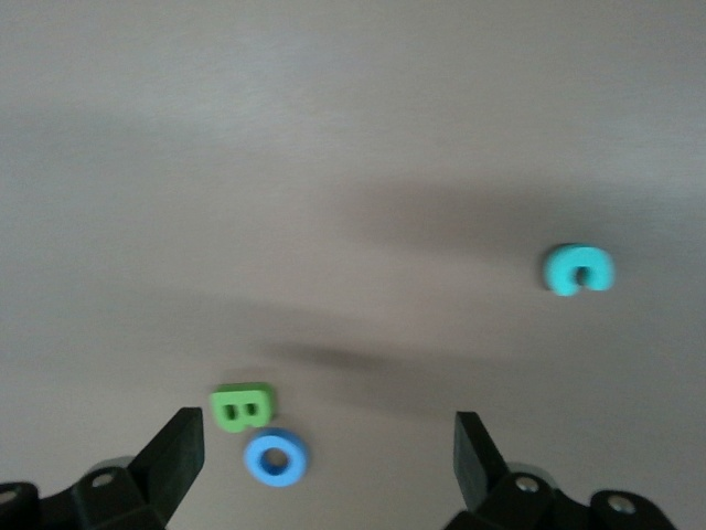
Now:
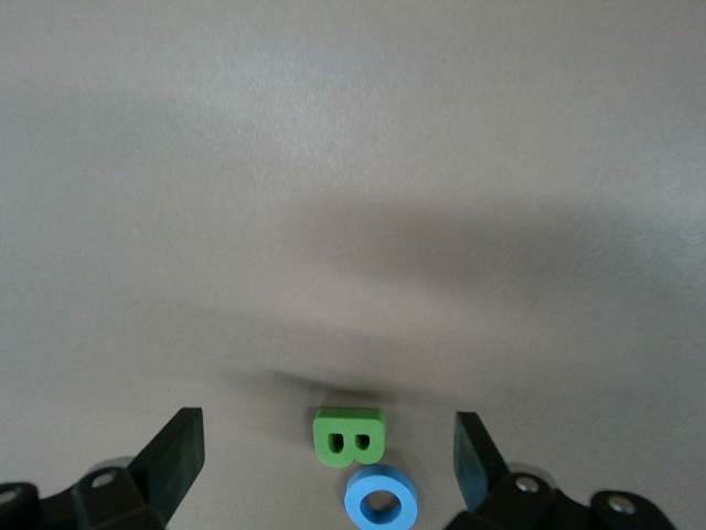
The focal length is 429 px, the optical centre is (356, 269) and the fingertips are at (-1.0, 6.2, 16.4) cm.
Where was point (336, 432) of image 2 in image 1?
[229, 403]
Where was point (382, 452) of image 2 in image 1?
[268, 416]
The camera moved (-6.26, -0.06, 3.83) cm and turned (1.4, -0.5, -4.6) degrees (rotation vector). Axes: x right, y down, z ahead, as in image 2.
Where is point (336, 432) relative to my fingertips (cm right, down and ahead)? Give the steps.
Same point in image 1: (229, 403)
Lens distortion: small
With the camera's turn undone = (229, 403) rotated by (-1.4, 0.5, 4.6) degrees = (221, 404)
Parallax in x = 221 − 336 = -115 px
Pixels from centre = 221 − 356 = -135 px
Depth = (focal length × move right − pixels from centre × move ahead) ÷ parallax = (429 × (-6.26) − (-135) × 3.83) ÷ (-115) = (-2685.54 − (-517.05)) ÷ (-115) = -2168.49 ÷ (-115) = 18.9 cm
Right of the camera = (x − centre x) × depth ÷ focal length = (336 − 356) × 18.9 ÷ 429 = -0.9 cm
Down from the camera = (y − centre y) × depth ÷ focal length = (432 − 269) × 18.9 ÷ 429 = 7.2 cm
From the fingertips = (right, down, depth) − fingertips = (-0.9, 7.2, 18.9) − (-1.0, 6.2, 16.4) = (0.1, 1.0, 2.5) cm
If I closed now, would that point be between the fingertips? no
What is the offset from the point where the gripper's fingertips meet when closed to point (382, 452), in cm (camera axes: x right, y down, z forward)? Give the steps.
Same point in image 1: (268, 416)
Lens distortion: small
With the camera's turn undone = (268, 416) rotated by (-1.4, 0.5, 4.6) degrees = (259, 420)
Parallax in x = 259 − 382 = -123 px
Pixels from centre = 259 − 356 = -97 px
Depth = (focal length × move right − pixels from centre × move ahead) ÷ parallax = (429 × (-6.26) − (-97) × 3.83) ÷ (-123) = (-2685.54 − (-371.51)) ÷ (-123) = -2314.03 ÷ (-123) = 18.8 cm
Right of the camera = (x − centre x) × depth ÷ focal length = (382 − 356) × 18.8 ÷ 429 = 1.1 cm
Down from the camera = (y − centre y) × depth ÷ focal length = (452 − 269) × 18.8 ÷ 429 = 8.0 cm
From the fingertips = (right, down, depth) − fingertips = (1.1, 8.0, 18.8) − (-1.0, 6.2, 16.4) = (2.1, 1.8, 2.4) cm
If I closed now, would that point be between the fingertips? no
